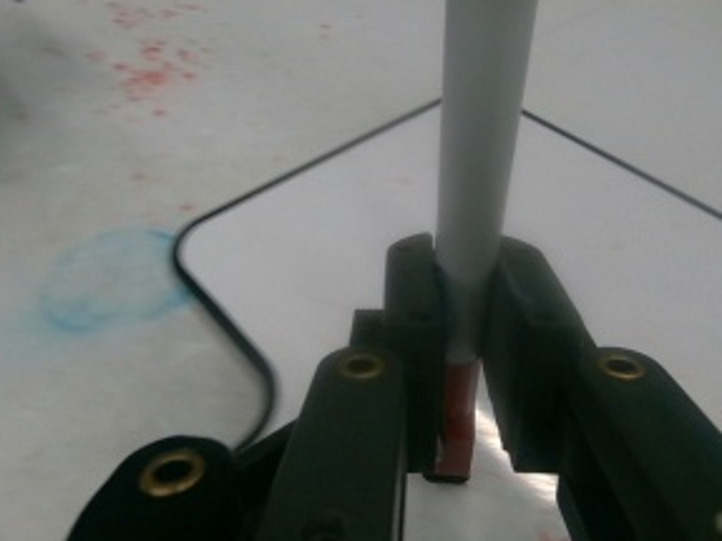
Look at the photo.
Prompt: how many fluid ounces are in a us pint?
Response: there are 16 us fluid ounces in a us pint.

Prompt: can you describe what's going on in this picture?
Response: a dark gripper with brass-colored rings at its joints is holding a marker upright, with a white body and a red section at the lower end. below it is a white board with a thin black border, lying on a pale surface. the surface has a faint blue ring-shaped stain and some red smudges on it.

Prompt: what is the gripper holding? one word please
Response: marker

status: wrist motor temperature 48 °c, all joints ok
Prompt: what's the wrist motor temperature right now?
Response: the wrist motor is at 48 °c.

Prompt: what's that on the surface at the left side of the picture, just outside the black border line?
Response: a faint blue ring-shaped stain

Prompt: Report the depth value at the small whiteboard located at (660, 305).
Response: 163 millimetres

